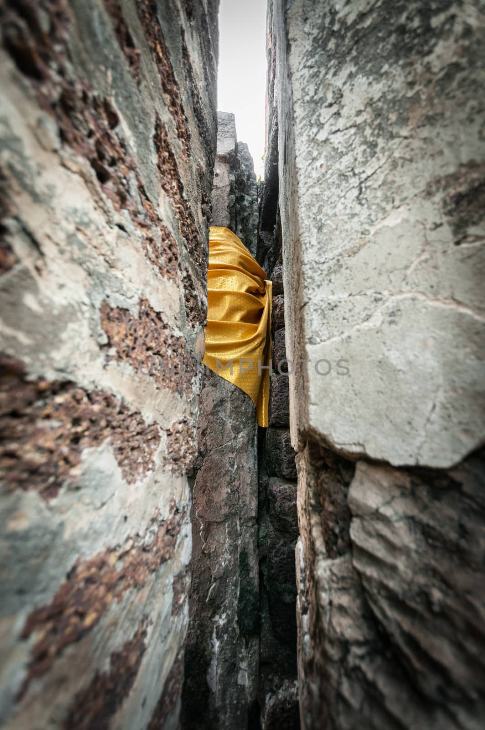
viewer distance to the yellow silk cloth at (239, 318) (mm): 1281
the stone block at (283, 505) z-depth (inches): 44.8
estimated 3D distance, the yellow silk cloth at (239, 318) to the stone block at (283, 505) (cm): 72.2
